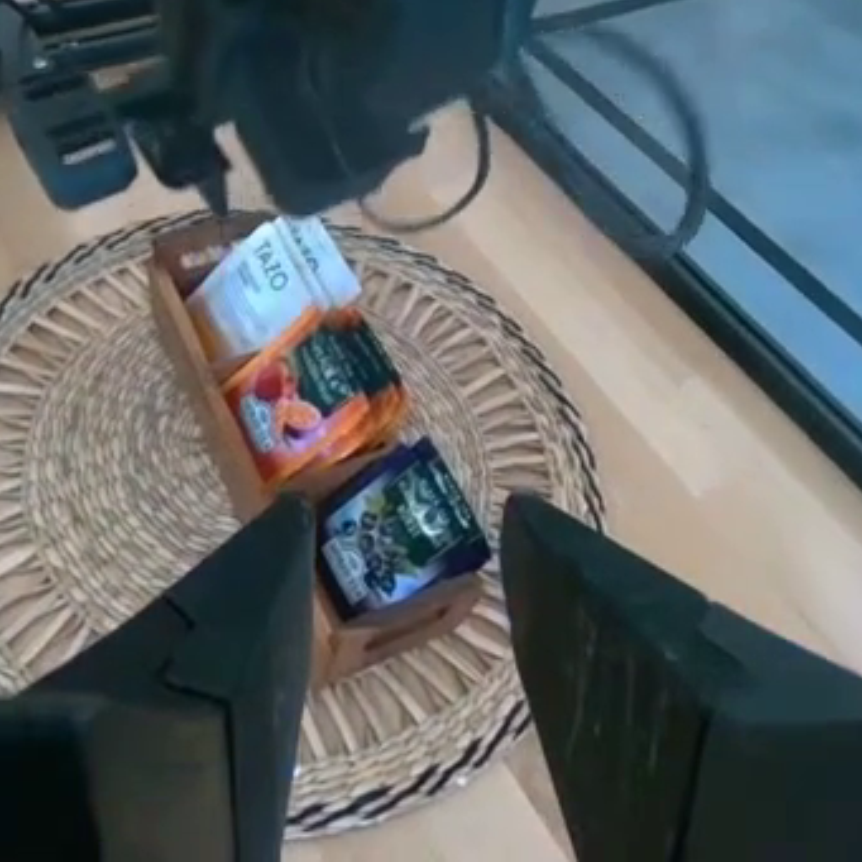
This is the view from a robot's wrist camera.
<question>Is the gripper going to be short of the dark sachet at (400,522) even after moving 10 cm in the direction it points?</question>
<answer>Yes.</answer>
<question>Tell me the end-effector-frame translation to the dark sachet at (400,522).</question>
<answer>Right: 1.5 cm, down: 12.9 cm, forward: 24.6 cm.</answer>
